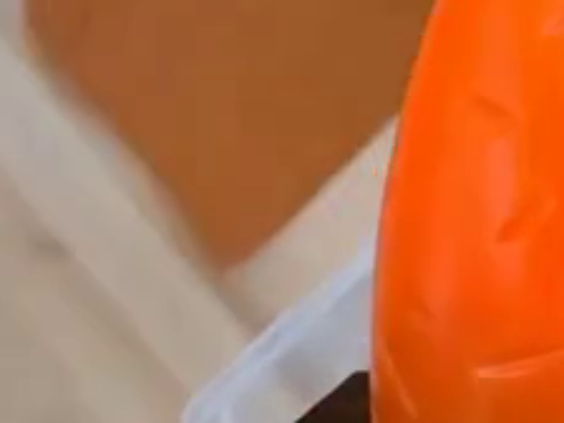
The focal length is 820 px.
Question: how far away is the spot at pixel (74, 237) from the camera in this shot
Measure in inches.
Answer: 15.2 in.

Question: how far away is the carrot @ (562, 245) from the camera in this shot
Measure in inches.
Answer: 2.4 in.

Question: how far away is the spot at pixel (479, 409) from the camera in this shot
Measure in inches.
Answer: 2.5 in.

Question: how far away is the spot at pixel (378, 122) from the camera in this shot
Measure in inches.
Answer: 12.1 in.

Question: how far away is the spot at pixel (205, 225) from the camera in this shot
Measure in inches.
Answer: 13.8 in.

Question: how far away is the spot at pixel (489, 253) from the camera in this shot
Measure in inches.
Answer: 2.5 in.

